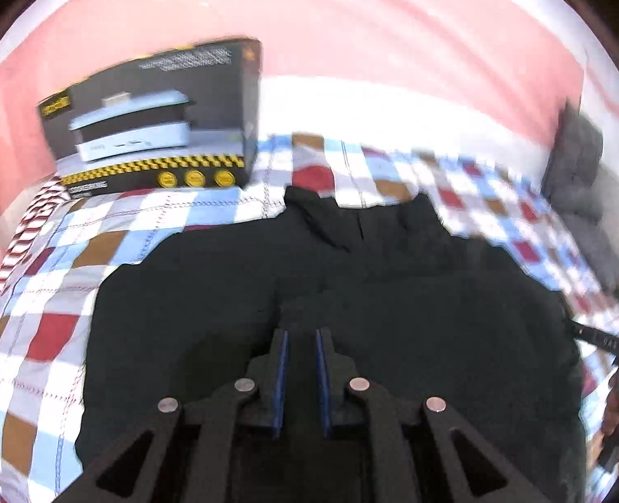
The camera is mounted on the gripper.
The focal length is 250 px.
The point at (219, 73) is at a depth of 26 centimeters.
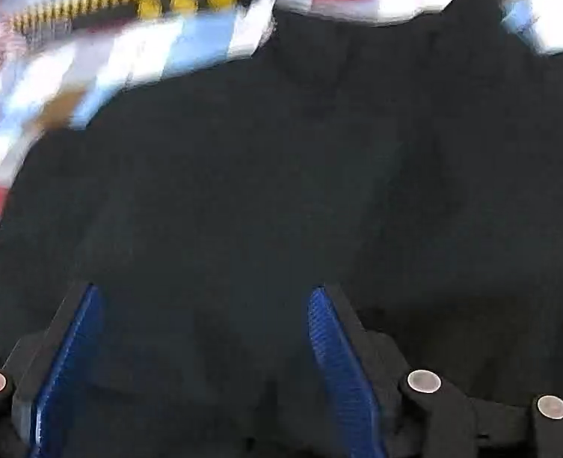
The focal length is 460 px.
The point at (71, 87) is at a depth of 51 centimeters.
